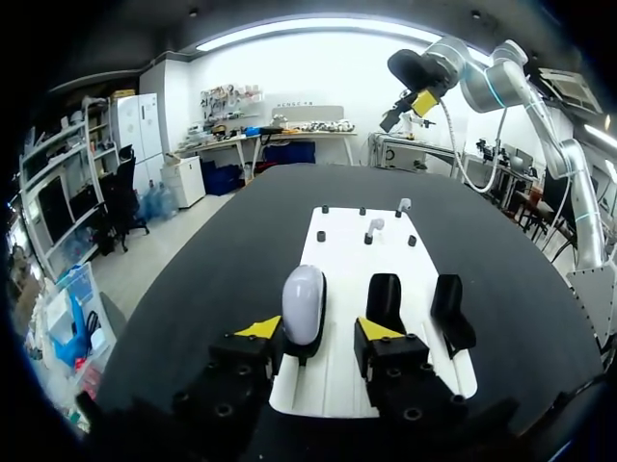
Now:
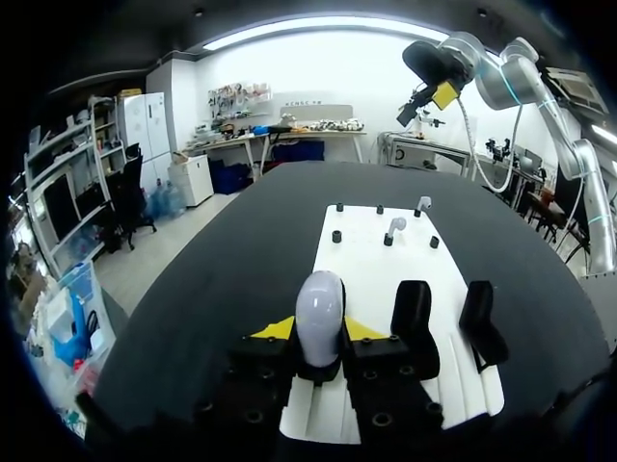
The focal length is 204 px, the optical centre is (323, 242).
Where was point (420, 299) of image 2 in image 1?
[390, 290]
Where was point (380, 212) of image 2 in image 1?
[362, 213]
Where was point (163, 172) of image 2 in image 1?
[155, 174]
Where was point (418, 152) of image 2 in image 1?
[409, 152]
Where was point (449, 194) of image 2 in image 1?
[433, 195]
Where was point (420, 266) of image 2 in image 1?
[398, 262]
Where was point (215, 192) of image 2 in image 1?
[207, 194]
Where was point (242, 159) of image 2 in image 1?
[234, 160]
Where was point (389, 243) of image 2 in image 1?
[369, 242]
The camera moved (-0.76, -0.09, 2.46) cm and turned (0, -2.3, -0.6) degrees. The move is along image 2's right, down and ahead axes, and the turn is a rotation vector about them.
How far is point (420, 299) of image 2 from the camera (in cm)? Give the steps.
Same point in image 1: (390, 290)
Lens distortion: too large to triangulate
Depth: about 11.8 cm
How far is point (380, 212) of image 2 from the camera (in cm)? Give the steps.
Same point in image 1: (362, 213)
Lens distortion: small
Corrected for the turn = (362, 213) rotated by (0, 2.3, 0.6) degrees = (371, 213)
Shift in x = 371 - 380 = -9 px, too small to triangulate
Depth: about 29.1 cm
